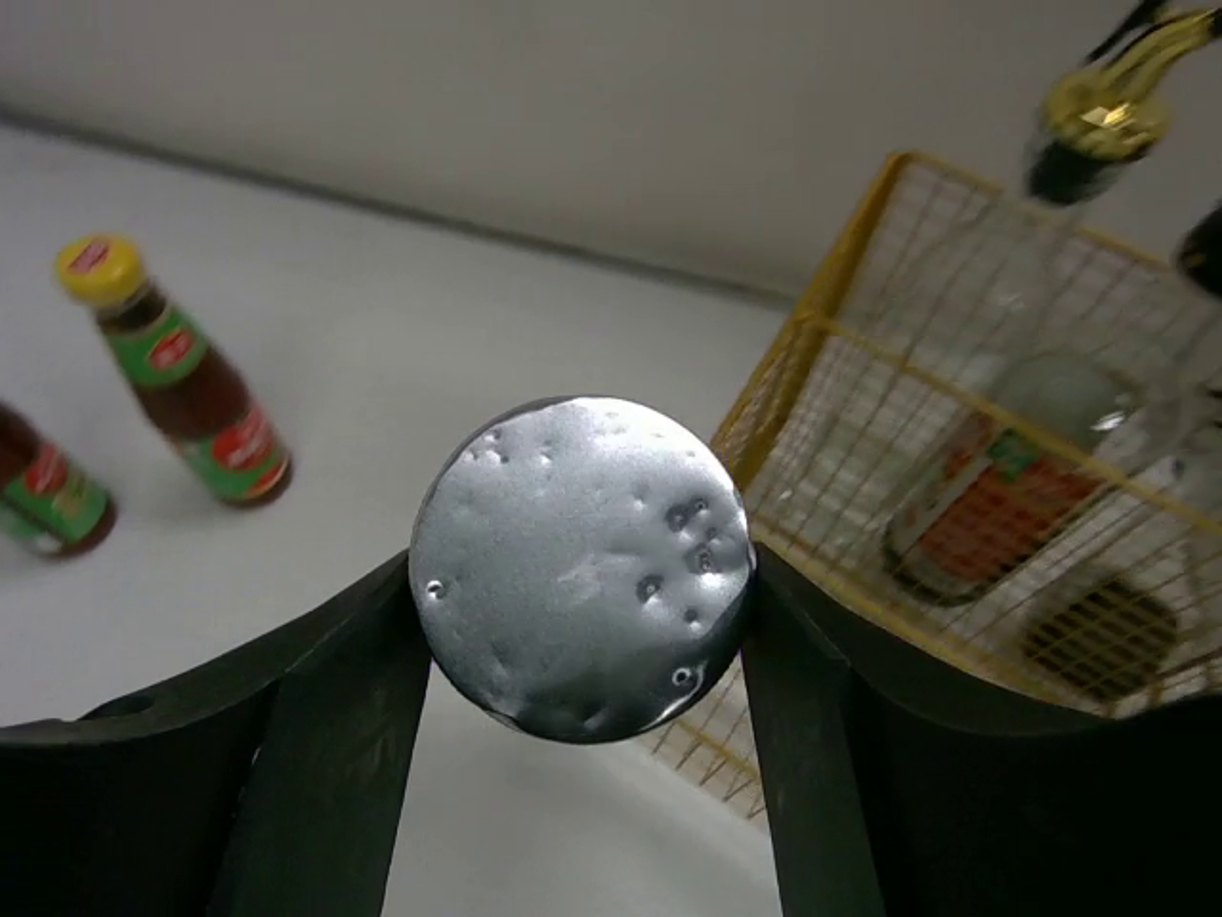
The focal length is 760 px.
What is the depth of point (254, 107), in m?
0.58
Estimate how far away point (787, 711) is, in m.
0.11
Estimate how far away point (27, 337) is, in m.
0.52
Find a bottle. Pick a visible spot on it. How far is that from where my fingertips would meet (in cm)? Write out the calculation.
Where the fingertips would meet: at (588, 561), depth: about 14.9 cm
Bottle: at (193, 396), depth: about 37.5 cm
Ahead = object depth - fingertip depth = 37.5 - 14.9 = 22.6 cm
Right of the fingertips: about -20.5 cm
Down from the fingertips: about -5.3 cm
Straight-line distance = sqrt(ahead^2 + right^2 + down^2) = sqrt(22.6^2 + (-20.5)^2 + (-5.3)^2) = 31.0 cm
